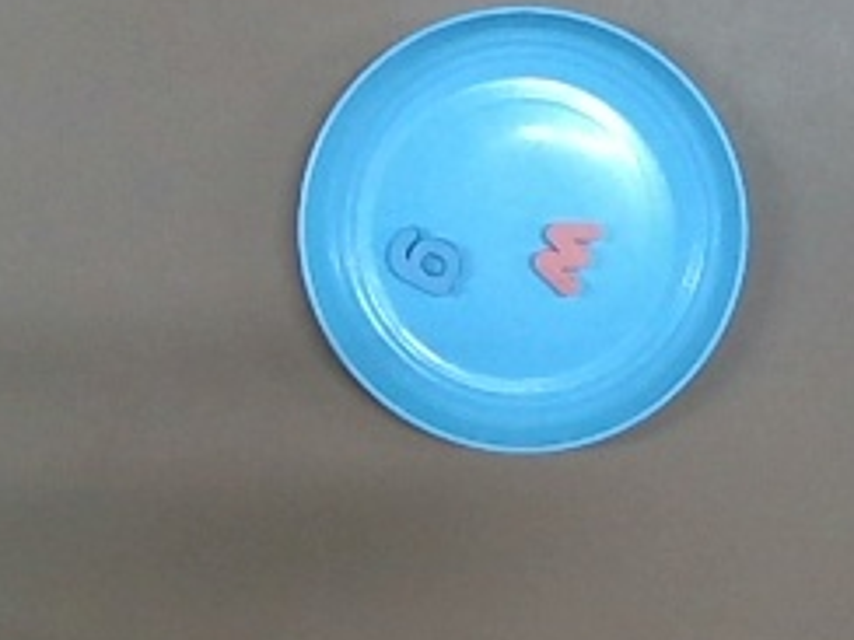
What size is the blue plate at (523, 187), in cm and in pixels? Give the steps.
True size ≈ 19.8 cm
Edges: (299, 229), (747, 229)
Size in pixels = 747 − 299 = 448 px
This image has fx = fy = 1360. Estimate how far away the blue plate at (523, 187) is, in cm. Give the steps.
Depth = focal length × true size ÷ size in pixels = 1360 × 19.8 ÷ 448 = 60.1 cm
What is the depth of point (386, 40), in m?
0.613
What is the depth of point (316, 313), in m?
0.598
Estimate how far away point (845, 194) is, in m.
0.620
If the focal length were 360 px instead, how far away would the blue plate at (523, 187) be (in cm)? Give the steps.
Depth = focal length × true size ÷ size in pixels = 360 × 19.8 ÷ 448 = 15.9 cm
